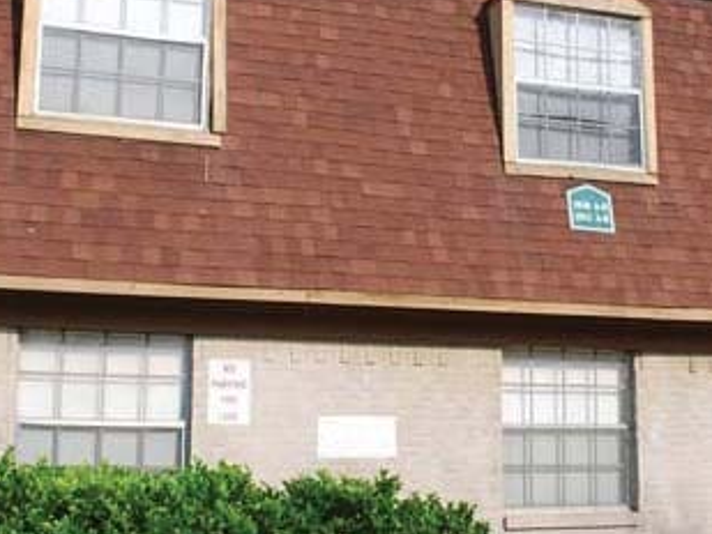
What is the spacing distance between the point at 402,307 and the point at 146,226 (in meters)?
2.08

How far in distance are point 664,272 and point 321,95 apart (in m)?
3.33

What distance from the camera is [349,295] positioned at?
40.5ft

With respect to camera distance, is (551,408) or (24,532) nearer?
(24,532)

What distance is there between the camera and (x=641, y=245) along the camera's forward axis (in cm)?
1377

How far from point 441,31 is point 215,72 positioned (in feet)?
7.40

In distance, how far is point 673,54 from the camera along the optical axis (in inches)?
589

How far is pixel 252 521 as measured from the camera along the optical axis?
36.1 feet

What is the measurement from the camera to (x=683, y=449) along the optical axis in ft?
45.8

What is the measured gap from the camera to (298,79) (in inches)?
521

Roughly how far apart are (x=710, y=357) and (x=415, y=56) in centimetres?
377

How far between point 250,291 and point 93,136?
172 cm

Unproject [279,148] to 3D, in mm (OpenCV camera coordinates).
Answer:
(-606, -950, 12838)

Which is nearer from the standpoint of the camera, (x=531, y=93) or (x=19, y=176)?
(x=19, y=176)

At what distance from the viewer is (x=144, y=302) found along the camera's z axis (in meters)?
12.1

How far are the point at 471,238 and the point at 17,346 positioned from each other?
3.71 m

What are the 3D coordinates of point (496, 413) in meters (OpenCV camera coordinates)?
(1.17, 1.22, 13.33)

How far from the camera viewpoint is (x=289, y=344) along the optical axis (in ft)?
41.6

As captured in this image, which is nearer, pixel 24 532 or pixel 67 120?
pixel 24 532

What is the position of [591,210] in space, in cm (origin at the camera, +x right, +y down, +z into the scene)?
(203, -49, 1377)

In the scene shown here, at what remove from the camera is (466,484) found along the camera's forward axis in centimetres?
1310
